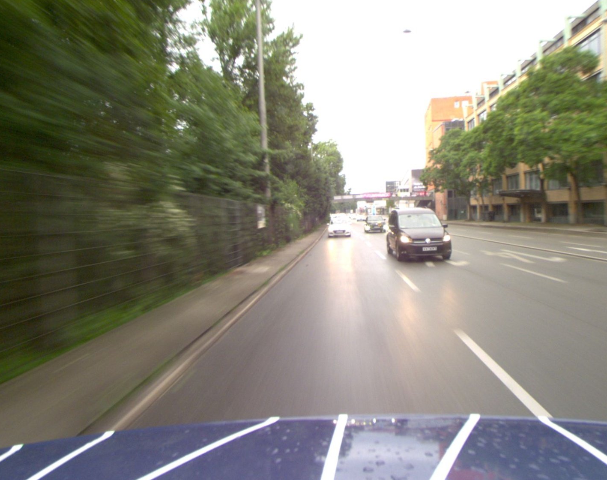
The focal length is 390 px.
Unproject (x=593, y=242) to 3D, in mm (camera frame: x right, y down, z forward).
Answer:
(14080, 132, 17408)

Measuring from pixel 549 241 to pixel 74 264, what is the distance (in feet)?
66.6

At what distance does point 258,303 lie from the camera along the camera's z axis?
25.1 feet

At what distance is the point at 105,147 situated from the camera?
18.0 feet

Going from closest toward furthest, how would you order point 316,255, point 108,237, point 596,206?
point 108,237 → point 316,255 → point 596,206

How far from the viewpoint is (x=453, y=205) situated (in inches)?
2915

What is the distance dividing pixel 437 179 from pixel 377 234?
37928 millimetres

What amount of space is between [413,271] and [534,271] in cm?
320

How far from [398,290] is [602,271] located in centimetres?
551

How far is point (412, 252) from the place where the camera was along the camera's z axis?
13.1m

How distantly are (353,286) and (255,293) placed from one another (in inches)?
90.9

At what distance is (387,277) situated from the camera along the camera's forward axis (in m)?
10.3

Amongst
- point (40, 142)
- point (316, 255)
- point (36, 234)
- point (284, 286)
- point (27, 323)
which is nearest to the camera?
point (40, 142)

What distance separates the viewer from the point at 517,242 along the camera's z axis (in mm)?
18168

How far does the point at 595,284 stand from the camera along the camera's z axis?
25.6 ft

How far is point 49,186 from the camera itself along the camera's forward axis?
196 inches

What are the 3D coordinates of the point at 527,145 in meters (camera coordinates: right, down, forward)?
(16.74, -7.02, 26.97)

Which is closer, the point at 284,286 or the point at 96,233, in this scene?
the point at 96,233

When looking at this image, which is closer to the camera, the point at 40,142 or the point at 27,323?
the point at 40,142

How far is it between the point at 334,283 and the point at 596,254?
9.81 metres

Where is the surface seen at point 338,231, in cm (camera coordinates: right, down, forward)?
(284, -70, 2928)

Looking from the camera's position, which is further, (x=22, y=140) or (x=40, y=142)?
(x=40, y=142)

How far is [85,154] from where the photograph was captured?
4762mm
